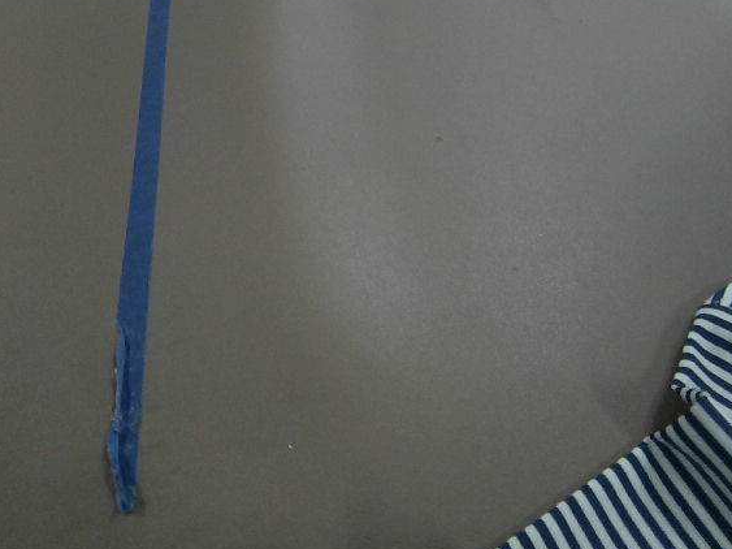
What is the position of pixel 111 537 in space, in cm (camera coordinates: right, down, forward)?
(-7.0, 7.2, 16.6)

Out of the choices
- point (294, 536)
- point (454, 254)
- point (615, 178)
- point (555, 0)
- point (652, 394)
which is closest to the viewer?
point (294, 536)

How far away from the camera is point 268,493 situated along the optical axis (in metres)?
0.17

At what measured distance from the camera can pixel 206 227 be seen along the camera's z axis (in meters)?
0.23

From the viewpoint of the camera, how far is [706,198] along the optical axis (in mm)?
254

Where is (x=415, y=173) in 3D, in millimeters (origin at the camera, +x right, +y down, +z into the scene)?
(20, -42, 250)

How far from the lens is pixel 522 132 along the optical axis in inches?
10.56

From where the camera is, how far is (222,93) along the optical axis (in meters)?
0.27

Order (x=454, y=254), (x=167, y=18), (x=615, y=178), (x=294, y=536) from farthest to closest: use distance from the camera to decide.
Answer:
(x=167, y=18), (x=615, y=178), (x=454, y=254), (x=294, y=536)

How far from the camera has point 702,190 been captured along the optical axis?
0.839 ft

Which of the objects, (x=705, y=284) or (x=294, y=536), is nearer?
(x=294, y=536)

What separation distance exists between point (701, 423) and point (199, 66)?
0.24 m

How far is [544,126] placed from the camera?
271mm

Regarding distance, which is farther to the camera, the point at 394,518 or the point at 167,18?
the point at 167,18

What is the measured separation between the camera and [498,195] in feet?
0.81

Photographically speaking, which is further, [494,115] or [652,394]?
[494,115]

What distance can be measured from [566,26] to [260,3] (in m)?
0.16

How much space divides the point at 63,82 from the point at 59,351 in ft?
0.44

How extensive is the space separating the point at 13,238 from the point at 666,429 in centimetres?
23.0

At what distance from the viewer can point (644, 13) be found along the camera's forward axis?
32.7cm

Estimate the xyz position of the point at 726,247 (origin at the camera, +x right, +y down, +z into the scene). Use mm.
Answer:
(143, -11, 239)

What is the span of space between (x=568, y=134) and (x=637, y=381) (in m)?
0.12

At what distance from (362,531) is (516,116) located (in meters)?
0.19
